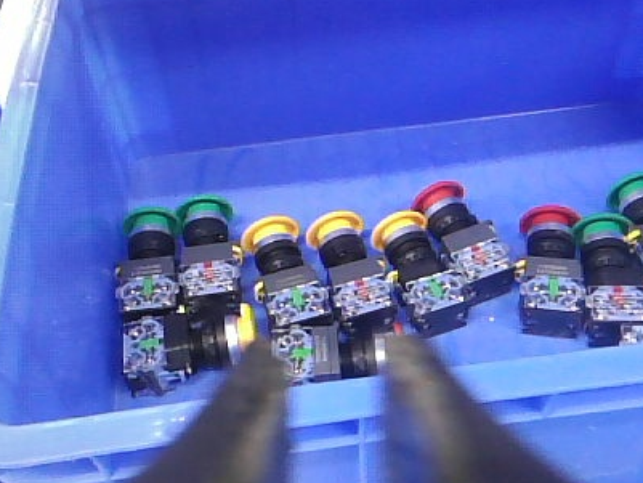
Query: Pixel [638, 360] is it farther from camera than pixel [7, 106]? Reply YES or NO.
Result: NO.
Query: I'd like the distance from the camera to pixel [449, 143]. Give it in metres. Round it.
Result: Approximately 0.58 meters.
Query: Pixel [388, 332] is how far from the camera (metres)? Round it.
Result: Approximately 0.47 meters.
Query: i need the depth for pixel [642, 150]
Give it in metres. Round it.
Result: Approximately 0.56 meters.
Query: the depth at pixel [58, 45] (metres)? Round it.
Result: Approximately 0.44 meters.
